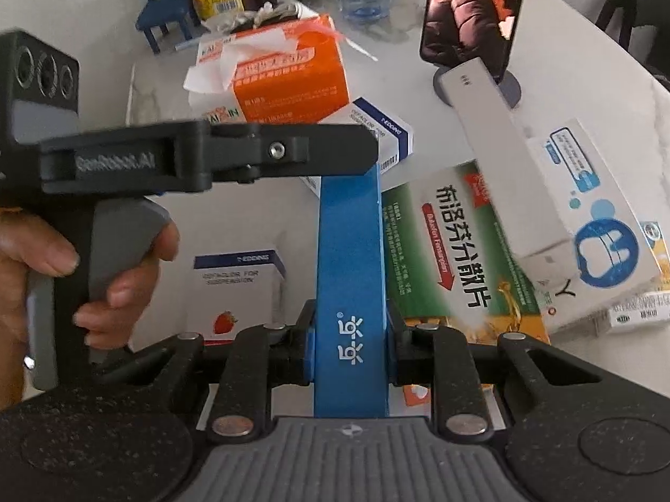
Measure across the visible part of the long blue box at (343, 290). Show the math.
Physical size ≈ 2.2 cm
Opposite edges: (316, 290), (385, 290)
Apparent size = 385 - 316 = 69 px
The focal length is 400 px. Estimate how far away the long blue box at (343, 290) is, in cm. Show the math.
Depth = focal length × physical size / apparent size = 400 × 2.2 / 69 = 12.8 cm
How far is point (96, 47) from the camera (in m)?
0.47
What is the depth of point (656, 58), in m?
0.84
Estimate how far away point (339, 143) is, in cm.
13.8
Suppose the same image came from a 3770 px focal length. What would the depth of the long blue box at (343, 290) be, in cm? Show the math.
Depth = focal length × physical size / apparent size = 3770 × 2.2 / 69 = 120.2 cm
